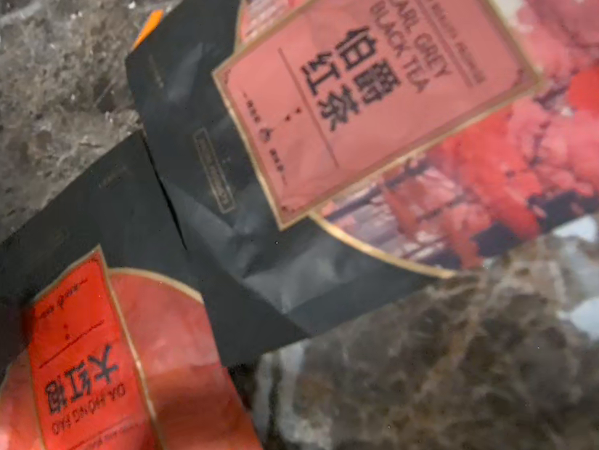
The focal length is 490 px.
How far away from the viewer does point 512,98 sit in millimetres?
95

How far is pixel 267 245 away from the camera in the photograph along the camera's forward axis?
0.11 meters

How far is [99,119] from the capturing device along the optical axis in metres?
0.12

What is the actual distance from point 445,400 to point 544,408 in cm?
1.5

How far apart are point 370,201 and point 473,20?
0.04 metres

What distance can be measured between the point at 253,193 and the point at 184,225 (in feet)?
0.06

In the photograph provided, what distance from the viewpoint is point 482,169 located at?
95mm

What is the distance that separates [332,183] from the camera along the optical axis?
0.336 ft

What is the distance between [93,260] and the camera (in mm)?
116

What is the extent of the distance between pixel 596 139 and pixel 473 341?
0.119 feet

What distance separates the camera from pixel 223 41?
4.37 inches

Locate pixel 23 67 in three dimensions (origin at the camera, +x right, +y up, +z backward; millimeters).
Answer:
(-82, 44, -130)

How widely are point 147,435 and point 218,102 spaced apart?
7.1 cm

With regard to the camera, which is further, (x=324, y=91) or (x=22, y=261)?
(x=22, y=261)

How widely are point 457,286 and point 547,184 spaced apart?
0.070 ft

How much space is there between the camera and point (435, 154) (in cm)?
9.7

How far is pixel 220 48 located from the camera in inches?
4.37

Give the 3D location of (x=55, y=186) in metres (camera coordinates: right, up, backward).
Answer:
(-0.067, 0.010, -0.124)

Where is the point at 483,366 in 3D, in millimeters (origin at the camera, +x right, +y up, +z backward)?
(30, -23, -96)

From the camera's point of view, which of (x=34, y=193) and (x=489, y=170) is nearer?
(x=489, y=170)
